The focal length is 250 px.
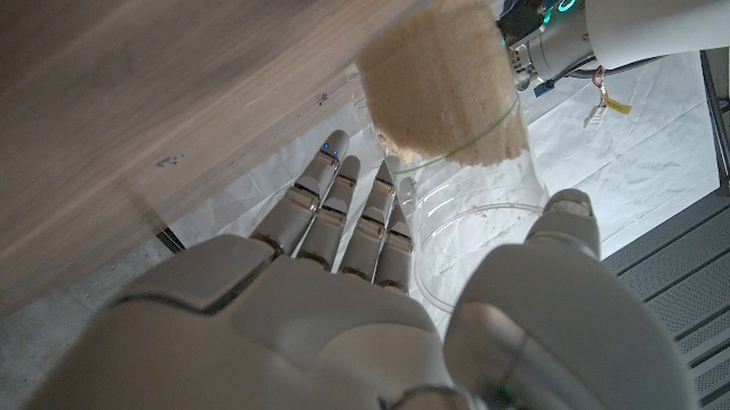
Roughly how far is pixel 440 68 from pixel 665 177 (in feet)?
3.858

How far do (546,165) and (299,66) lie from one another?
0.809 meters

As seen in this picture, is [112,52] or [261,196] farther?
[261,196]

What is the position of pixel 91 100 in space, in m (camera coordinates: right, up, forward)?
(-0.121, 0.046, 0.110)

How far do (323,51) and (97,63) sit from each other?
168mm

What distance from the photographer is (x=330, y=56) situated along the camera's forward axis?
0.824 ft

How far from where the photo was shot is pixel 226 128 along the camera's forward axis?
255 millimetres

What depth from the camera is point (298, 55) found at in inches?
7.95

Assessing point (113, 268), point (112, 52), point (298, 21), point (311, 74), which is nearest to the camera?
point (112, 52)

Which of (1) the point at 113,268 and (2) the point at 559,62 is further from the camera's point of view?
(1) the point at 113,268

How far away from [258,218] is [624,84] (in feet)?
3.676

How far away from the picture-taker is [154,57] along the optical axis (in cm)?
11.0

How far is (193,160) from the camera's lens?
0.281m

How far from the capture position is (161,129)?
17.3cm

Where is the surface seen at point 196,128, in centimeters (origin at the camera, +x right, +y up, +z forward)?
(-14.2, 6.6, 20.9)

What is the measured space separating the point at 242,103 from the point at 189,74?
8.6cm

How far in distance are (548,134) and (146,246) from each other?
3.960ft

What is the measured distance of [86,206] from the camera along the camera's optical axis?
0.213 meters

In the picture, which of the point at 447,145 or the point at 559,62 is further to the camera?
the point at 559,62

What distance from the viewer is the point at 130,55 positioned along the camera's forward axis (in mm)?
101

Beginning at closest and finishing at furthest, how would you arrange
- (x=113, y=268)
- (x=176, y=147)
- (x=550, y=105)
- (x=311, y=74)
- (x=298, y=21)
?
(x=298, y=21) < (x=176, y=147) < (x=311, y=74) < (x=113, y=268) < (x=550, y=105)

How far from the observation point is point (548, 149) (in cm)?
75.6

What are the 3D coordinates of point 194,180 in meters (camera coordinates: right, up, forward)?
(-0.264, 0.047, 0.383)
